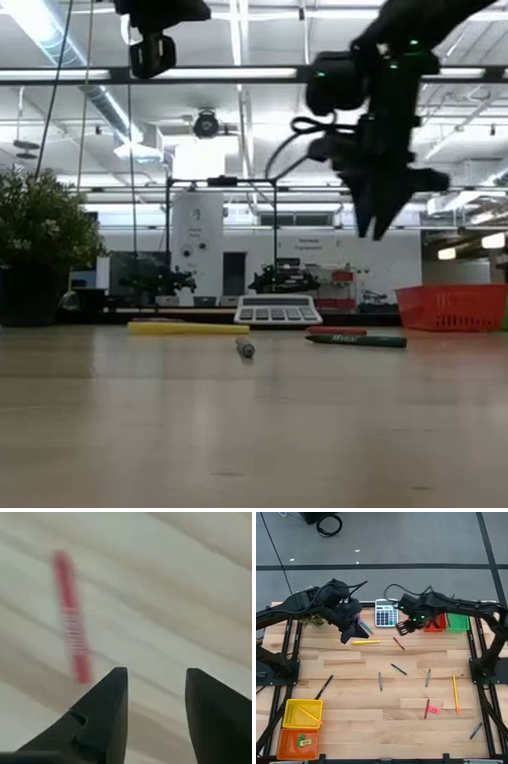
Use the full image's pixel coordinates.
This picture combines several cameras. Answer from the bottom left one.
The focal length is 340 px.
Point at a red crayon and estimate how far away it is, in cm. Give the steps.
Location: (70, 631)
Edges: (59, 551), (84, 683)
Span in the image = √((84 - 59)² + (683 - 551)²) = 134 px
Real span ≈ 8.9 cm
Distance = focal length × real span / span in the image = 340 × 8.9 / 134 = 22.6 cm
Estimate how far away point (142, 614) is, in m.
0.218
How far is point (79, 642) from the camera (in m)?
0.225
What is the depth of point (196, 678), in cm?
9.6
